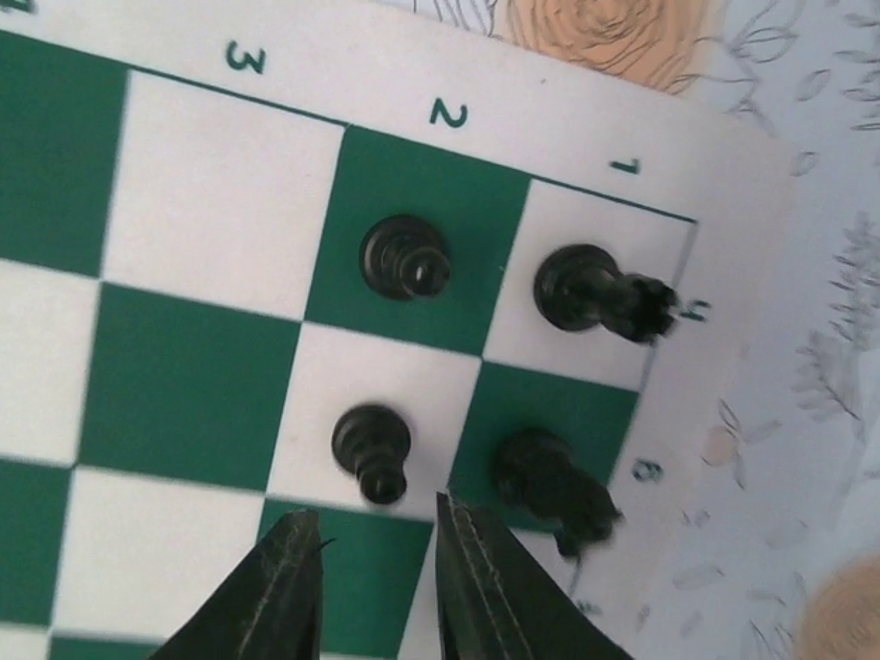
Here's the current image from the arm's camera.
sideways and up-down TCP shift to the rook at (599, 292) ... Right: 36 mm, then up: 31 mm.
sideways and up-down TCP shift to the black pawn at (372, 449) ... Left: 4 mm, then up: 0 mm.
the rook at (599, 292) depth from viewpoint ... 108 mm.
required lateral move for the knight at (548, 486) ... Right.
